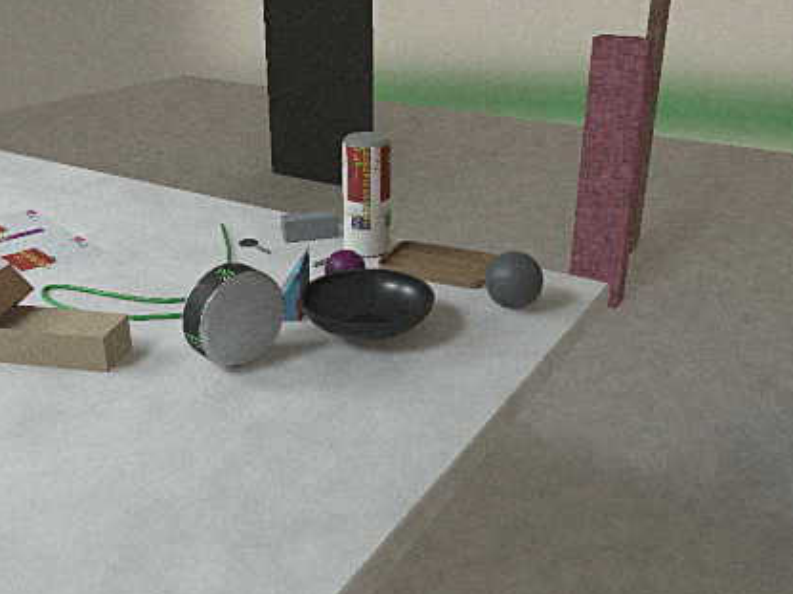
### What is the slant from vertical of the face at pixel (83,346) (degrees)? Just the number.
1

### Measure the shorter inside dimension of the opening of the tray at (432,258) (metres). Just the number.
0.077

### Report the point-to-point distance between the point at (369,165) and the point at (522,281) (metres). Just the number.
0.219

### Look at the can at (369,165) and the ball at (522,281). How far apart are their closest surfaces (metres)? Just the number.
0.152

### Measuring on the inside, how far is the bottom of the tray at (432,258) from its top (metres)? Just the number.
0.008

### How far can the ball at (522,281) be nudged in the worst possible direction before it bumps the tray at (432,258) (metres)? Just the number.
0.025

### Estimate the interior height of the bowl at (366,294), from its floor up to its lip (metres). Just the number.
0.032

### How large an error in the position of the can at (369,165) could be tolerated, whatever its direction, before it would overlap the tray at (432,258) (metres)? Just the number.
0.007

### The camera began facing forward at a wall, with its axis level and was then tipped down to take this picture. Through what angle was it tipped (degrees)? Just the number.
25

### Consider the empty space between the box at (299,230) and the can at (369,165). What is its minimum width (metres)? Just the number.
0.028

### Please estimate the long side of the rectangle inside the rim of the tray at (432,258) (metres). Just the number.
0.116

